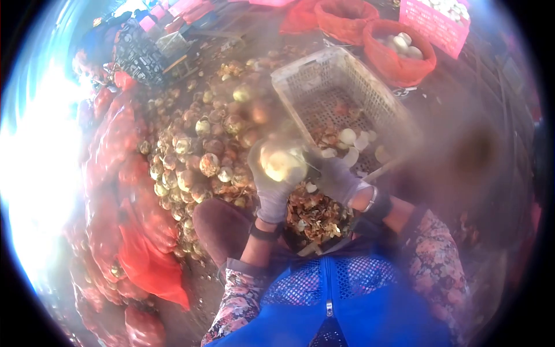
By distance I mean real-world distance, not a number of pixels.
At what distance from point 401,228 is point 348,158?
482 mm

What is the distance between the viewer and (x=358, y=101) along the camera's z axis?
76.2 cm

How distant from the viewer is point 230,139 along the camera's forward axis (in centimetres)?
77.6

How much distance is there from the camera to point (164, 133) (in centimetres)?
75.9

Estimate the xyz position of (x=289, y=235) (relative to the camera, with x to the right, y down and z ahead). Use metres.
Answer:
(0.058, 0.308, 0.711)

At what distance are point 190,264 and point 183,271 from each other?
89 mm

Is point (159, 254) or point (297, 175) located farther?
point (159, 254)

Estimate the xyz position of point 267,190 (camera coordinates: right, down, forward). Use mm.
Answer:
(-16, 50, 320)

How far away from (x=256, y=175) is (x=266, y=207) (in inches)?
2.50

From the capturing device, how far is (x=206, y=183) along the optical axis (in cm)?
70.0

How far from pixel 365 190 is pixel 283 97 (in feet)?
1.411

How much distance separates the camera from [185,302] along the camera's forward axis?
0.710 metres

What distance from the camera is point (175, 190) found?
2.429ft

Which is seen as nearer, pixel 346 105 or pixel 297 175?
pixel 297 175

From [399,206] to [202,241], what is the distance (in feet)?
1.455

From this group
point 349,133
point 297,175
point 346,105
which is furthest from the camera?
point 346,105

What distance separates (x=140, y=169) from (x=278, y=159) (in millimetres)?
951

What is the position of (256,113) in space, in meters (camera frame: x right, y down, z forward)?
(-0.087, -0.222, 0.775)

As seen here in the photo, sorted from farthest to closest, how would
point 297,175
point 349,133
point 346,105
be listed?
point 346,105
point 349,133
point 297,175

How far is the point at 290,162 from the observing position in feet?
1.006

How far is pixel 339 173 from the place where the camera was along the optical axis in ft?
1.022

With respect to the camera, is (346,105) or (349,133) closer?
(349,133)

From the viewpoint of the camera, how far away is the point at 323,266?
26.8cm
